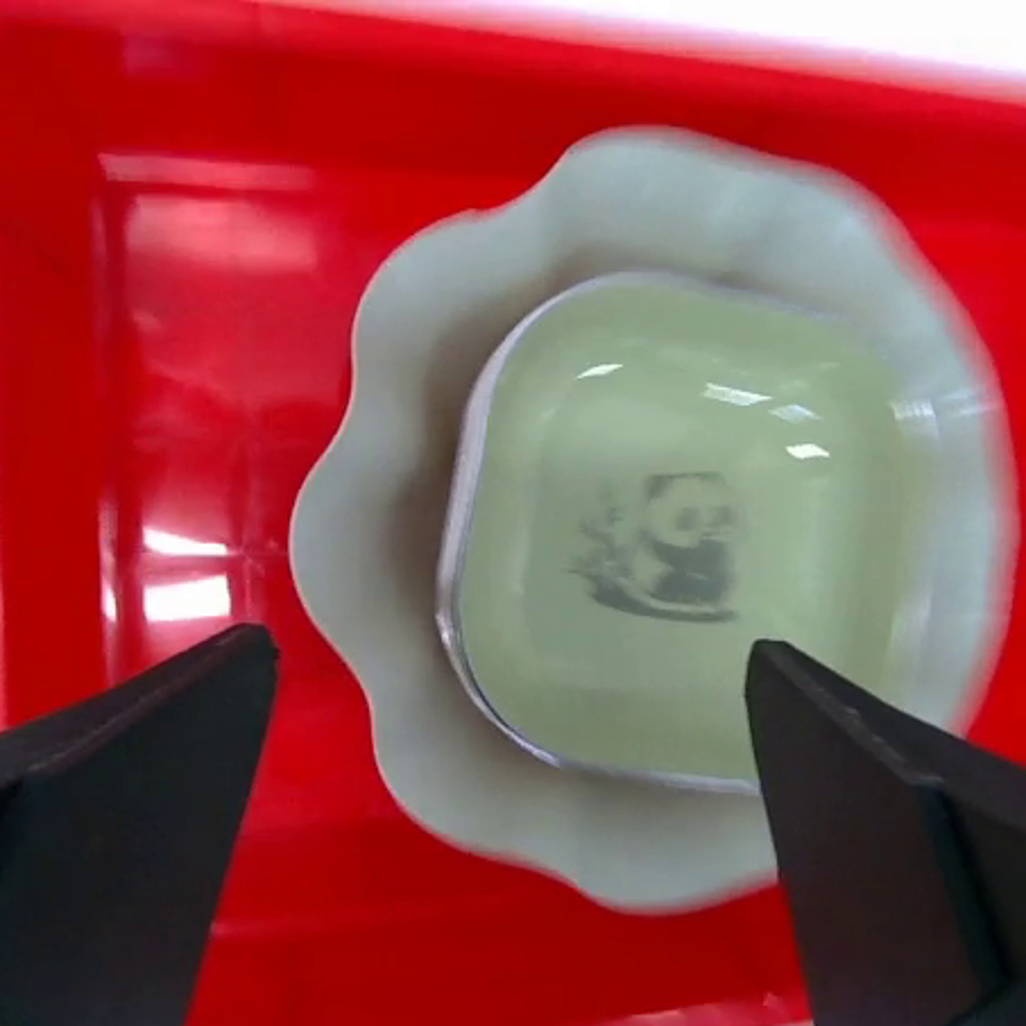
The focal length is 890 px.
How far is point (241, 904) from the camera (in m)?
0.297
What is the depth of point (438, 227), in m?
0.239
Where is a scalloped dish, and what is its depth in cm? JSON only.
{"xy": [734, 435], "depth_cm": 29.4}
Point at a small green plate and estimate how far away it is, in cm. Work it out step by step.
Position in the image: (694, 469)
Edges: (652, 777), (722, 289)
Size in pixels = √((722 - 652)² + (777 - 289)²) = 493 px
Real size ≈ 15.2 cm
Depth = focal length × real size / size in pixels = 890 × 15.2 / 493 = 27.4 cm
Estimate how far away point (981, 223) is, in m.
0.349
